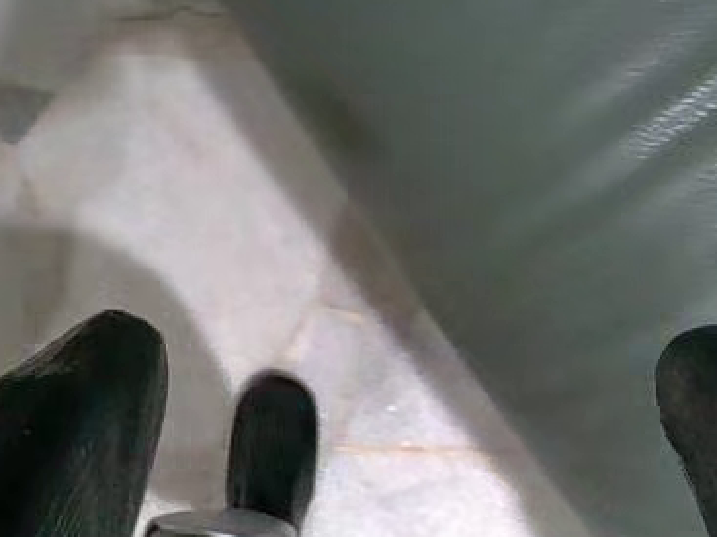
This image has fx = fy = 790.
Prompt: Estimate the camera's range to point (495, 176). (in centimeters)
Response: Around 23.1cm.

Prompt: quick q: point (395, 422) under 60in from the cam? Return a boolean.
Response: True

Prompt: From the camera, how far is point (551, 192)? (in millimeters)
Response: Around 224mm.

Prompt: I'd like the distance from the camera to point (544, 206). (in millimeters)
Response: Around 227mm.

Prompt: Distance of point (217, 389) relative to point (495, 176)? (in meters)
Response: Around 0.468m.

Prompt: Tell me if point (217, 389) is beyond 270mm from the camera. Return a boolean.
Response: True

